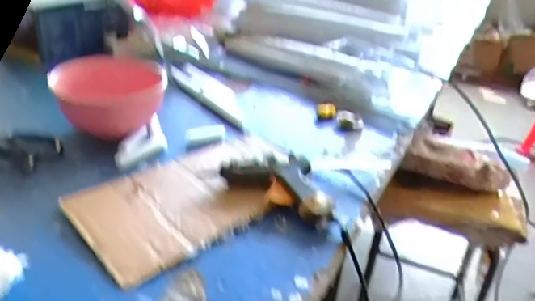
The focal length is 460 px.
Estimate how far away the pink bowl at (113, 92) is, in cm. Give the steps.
Endpoints: (48, 86), (166, 86)
Real span ≈ 17.2 cm
Span in the image = 166 − 48 = 118 px
Depth = focal length × real span / span in the image = 460 × 17.2 / 118 = 67.1 cm
